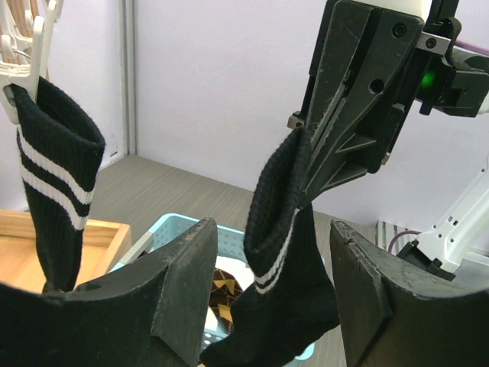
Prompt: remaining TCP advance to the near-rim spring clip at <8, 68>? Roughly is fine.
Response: 6 centimeters

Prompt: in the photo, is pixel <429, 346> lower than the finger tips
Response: yes

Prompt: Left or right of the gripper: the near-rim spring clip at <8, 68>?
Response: left

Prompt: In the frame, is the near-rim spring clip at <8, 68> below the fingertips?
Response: no

